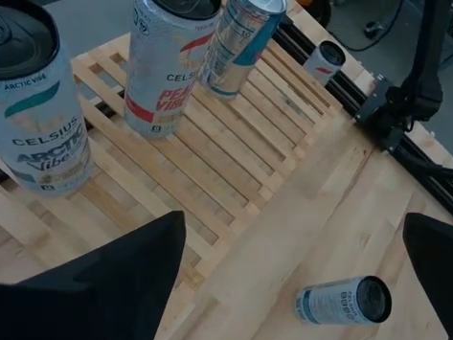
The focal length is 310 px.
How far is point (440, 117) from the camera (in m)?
2.580
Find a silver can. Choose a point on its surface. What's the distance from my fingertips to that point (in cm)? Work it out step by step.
Where the fingertips would meet: at (302, 229), depth ~ 11.0 cm
Silver can: at (326, 60), depth ~ 54.8 cm
Forward = object depth - fingertip depth = 54.8 - 11.0 = 43.8 cm
Right of the fingertips ~ 8.2 cm
Down from the fingertips ~ -22.2 cm
Distance = sqrt(forward**2 + right**2 + down**2) = sqrt(43.8**2 + 8.2**2 + (-22.2)**2) = 49.8 cm
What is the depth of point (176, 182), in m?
0.316
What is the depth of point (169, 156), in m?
0.322
